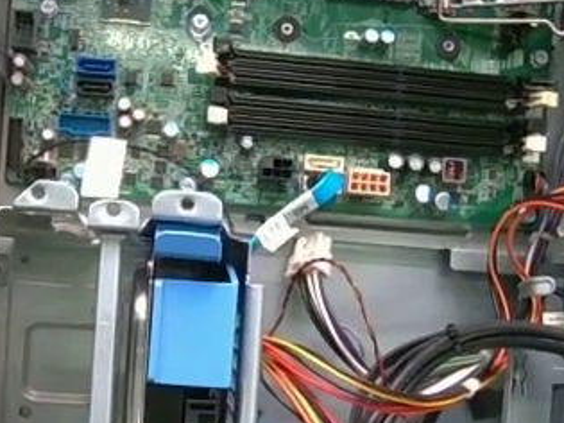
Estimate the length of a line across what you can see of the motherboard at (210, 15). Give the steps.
True size ≈ 24.2 cm
Opposite edges: (13, 3), (551, 37)
Size in pixels = √((551 − 13)² + (37 − 3)²) = 539 px
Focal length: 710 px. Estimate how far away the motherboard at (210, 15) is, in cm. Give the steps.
Distance from the camera = focal length × true size ÷ size in pixels = 710 × 24.2 ÷ 539 = 31.9 cm
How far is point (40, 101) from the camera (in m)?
0.307
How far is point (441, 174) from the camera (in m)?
0.321
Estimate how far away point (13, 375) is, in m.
0.322
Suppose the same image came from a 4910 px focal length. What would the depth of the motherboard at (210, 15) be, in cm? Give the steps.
Distance from the camera = focal length × true size ÷ size in pixels = 4910 × 24.2 ÷ 539 = 220.4 cm
